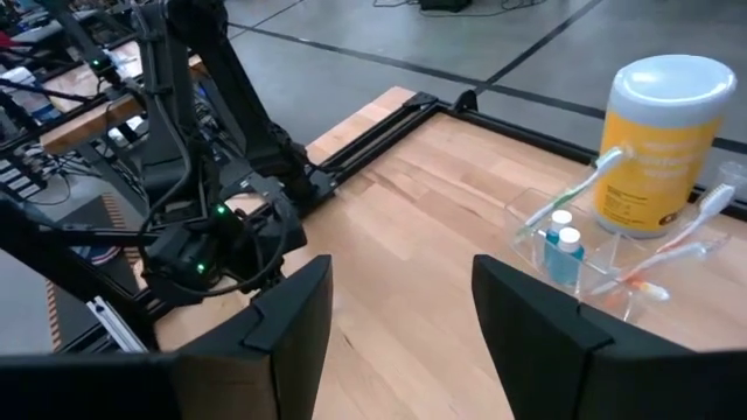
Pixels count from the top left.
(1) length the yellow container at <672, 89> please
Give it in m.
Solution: 0.227m
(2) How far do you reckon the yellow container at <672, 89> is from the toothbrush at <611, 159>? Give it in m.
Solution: 0.088m
